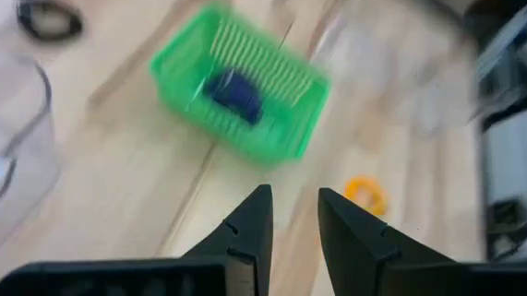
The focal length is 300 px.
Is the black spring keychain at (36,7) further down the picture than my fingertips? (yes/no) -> No.
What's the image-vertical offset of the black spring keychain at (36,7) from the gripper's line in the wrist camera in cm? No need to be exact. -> 9 cm up.
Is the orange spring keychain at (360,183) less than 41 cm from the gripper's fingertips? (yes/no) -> Yes.
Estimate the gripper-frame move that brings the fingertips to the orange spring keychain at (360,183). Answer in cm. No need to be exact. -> 10 cm right, 11 cm down, 23 cm forward.
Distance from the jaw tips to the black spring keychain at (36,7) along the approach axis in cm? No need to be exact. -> About 22 cm.
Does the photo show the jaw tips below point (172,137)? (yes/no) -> Yes.
